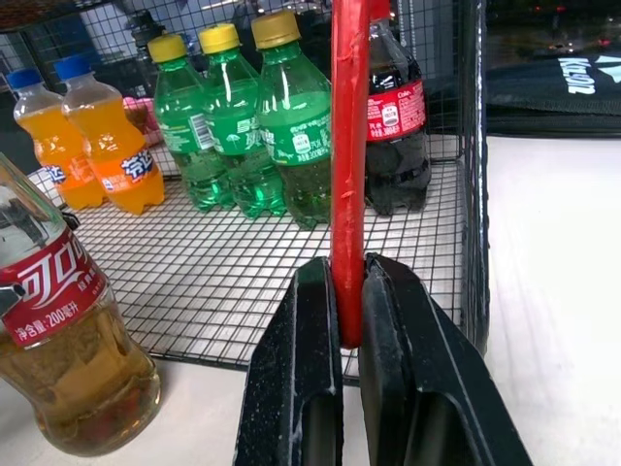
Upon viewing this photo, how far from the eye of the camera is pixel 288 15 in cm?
25.9

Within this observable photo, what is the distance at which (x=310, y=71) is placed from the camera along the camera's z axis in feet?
0.895

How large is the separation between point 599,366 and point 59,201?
56.9cm

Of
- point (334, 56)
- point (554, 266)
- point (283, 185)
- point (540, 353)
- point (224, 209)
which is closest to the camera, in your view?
point (334, 56)

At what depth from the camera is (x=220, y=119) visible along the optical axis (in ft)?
1.037

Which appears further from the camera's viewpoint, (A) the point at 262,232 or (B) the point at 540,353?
(A) the point at 262,232

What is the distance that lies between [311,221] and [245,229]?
0.070m

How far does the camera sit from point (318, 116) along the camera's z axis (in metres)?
0.272

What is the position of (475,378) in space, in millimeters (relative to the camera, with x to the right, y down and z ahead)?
(26, 23, 60)

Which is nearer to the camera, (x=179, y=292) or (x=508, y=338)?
(x=508, y=338)

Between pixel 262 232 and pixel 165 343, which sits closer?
pixel 165 343

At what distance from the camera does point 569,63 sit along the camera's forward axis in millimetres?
436

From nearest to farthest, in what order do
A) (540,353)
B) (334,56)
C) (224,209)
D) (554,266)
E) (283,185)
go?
1. (334,56)
2. (540,353)
3. (554,266)
4. (283,185)
5. (224,209)

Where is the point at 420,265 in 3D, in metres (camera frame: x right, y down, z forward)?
(0.076, 0.023, 0.262)

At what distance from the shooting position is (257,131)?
320 millimetres

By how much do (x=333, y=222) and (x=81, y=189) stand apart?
1.514 ft

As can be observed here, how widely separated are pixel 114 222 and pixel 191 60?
0.644ft

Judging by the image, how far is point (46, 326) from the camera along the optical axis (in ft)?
0.534

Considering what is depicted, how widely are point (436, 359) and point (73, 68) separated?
0.417 meters

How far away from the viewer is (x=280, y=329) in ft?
0.230

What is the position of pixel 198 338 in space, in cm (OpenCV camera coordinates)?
(-7.0, 6.9, 24.7)

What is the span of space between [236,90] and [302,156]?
0.086 m

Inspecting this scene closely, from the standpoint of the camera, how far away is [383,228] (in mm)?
310
